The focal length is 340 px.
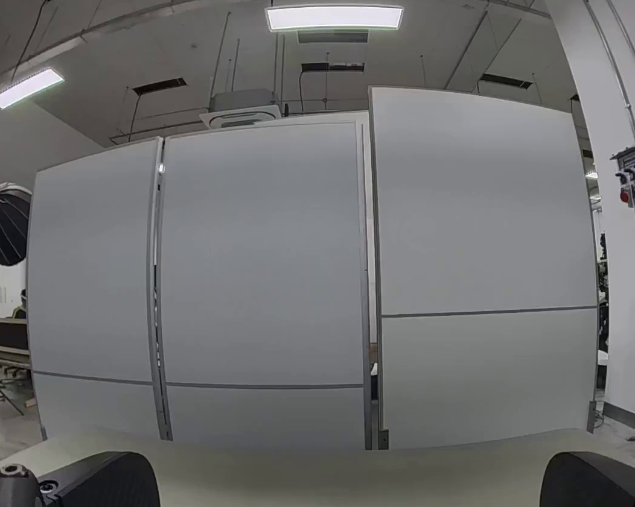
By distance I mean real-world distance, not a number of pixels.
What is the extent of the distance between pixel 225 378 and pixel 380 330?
0.74 m

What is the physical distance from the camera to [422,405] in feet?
4.74

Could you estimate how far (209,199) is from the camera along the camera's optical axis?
5.160 feet

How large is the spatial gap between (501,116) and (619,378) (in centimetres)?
175.0

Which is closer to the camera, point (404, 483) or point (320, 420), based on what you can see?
point (404, 483)

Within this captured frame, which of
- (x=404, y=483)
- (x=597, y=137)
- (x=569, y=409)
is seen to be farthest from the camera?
(x=597, y=137)

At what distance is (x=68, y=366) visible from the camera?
1.41 meters

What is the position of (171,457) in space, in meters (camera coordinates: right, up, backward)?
(-0.518, -0.672, -0.966)

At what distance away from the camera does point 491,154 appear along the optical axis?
1.54m

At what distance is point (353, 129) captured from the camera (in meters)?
1.59

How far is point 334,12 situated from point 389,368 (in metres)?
3.16

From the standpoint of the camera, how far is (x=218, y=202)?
61.87 inches

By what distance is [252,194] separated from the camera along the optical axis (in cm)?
157.7

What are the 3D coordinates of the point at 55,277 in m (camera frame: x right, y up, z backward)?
(-1.379, -0.079, -1.474)

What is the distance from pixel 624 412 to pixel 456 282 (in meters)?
1.46

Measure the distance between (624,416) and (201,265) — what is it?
2.57 metres

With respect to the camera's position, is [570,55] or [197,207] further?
[570,55]

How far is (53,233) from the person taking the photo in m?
1.51

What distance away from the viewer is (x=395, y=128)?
5.264ft

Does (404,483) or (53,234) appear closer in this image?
(404,483)

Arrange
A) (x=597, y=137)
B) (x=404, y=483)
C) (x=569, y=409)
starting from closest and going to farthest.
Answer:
1. (x=404, y=483)
2. (x=569, y=409)
3. (x=597, y=137)

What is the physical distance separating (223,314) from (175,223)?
49.1 centimetres

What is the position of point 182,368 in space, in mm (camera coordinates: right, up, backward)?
(-637, -517, -1463)
